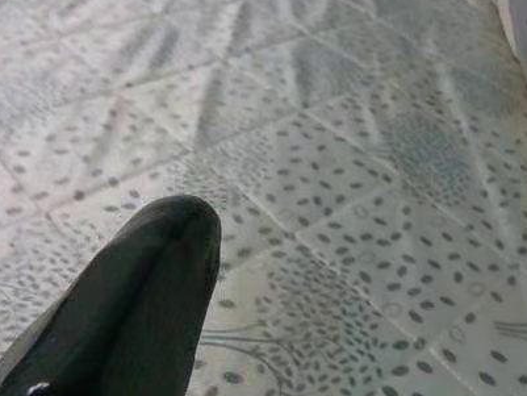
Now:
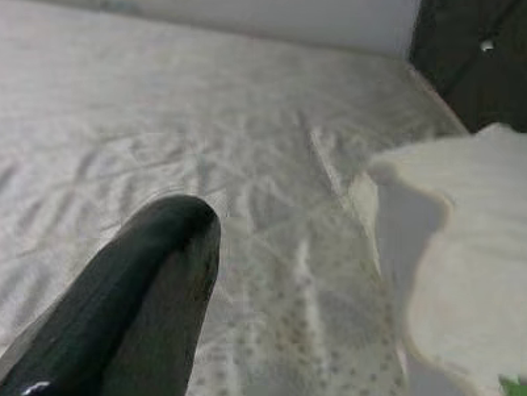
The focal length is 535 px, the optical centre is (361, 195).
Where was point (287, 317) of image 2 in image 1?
[420, 83]
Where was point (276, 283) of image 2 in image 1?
[406, 56]
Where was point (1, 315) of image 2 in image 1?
[139, 59]
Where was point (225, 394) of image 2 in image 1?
[365, 134]
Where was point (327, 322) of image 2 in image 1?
[464, 92]
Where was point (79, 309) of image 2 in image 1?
on the gripper
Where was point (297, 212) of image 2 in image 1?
[421, 3]
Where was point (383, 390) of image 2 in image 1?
out of view
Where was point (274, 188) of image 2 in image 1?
out of view
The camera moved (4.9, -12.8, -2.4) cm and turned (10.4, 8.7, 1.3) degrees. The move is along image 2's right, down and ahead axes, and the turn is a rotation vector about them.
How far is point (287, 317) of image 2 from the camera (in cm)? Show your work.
Same point in image 1: (420, 83)
Lens distortion: small
Without the rotation = (420, 83) rotated by (-10.4, -8.7, -1.3) degrees = (337, 182)
Disparity in y = 182 - 317 = -135 px
Pixels from centre = 182 - 195 = -13 px
Depth = (focal length × move down - pixels from centre × move ahead) / disparity = (535 × (-12.8) - (-13) × (-2.4)) / (-135) = (-6848 - 31.2) / (-135) = -6879.2 / (-135) = 51.0 cm
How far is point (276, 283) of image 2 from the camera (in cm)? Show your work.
Same point in image 1: (406, 56)
Lens distortion: small
Without the rotation = (406, 56) rotated by (-10.4, -8.7, -1.3) degrees = (322, 156)
Disparity in y = 156 - 283 = -127 px
Pixels from centre = 156 - 195 = -39 px
Depth = (focal length × move down - pixels from centre × move ahead) / disparity = (535 × (-12.8) - (-39) × (-2.4)) / (-127) = (-6848 - 93.6) / (-127) = -6941.6 / (-127) = 54.7 cm
